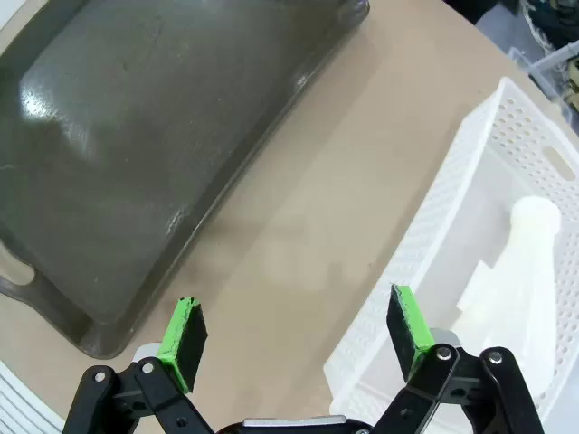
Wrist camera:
The photo places the point at <118, 170> at a depth of 233 mm.
Taking depth into account, the point at <526, 118> and the point at <118, 170> are 347 mm apart.
The distance between the lens and the point at <169, 273> is 233 mm.
The real-world distance between the point at <169, 273> and the point at <232, 137> is approximately 114 mm.
The point at <526, 118> sits 224 mm from the camera.
